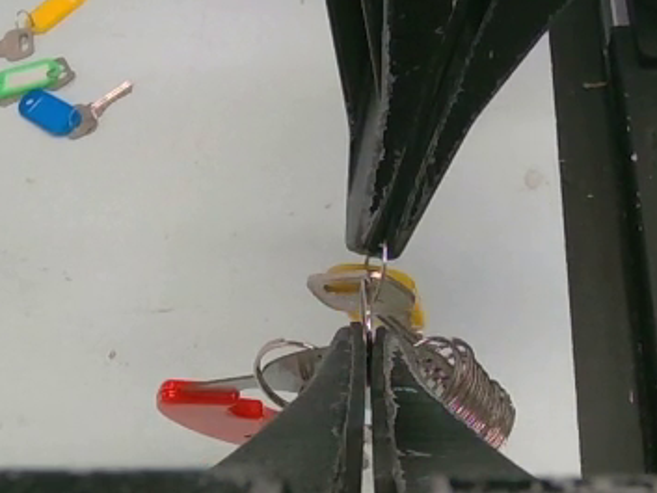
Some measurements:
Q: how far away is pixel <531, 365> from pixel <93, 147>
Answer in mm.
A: 300 mm
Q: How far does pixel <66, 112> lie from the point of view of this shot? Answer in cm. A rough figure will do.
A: 48 cm
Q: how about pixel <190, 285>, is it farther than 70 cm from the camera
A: no
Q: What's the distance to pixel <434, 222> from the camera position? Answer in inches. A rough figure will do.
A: 16 in
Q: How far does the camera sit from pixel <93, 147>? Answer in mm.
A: 472 mm
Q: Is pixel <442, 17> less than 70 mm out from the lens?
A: no
